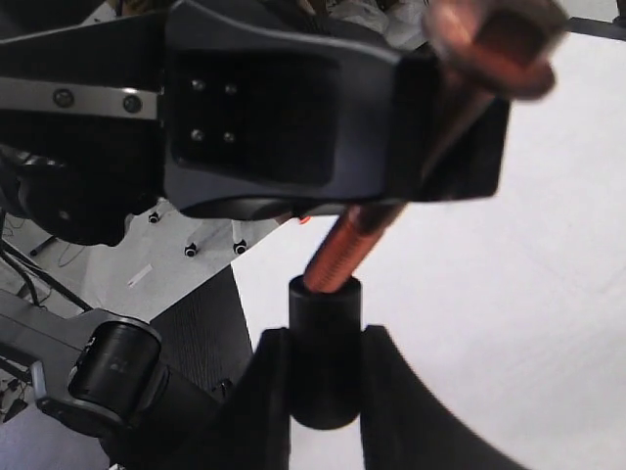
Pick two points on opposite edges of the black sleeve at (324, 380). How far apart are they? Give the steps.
Actual size ≈ 3.1 cm
Edges: (324, 429), (325, 293)
Size in the image = √((325 - 324)² + (429 - 293)²) = 136 px
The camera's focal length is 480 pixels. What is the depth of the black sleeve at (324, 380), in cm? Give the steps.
Depth = focal length × actual size / size in the image = 480 × 3.1 / 136 = 10.9 cm
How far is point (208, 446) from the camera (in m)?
0.073
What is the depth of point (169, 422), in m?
0.467
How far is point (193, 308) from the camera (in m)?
0.717
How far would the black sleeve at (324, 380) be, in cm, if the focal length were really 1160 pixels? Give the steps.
Depth = focal length × actual size / size in the image = 1160 × 3.1 / 136 = 26.4 cm
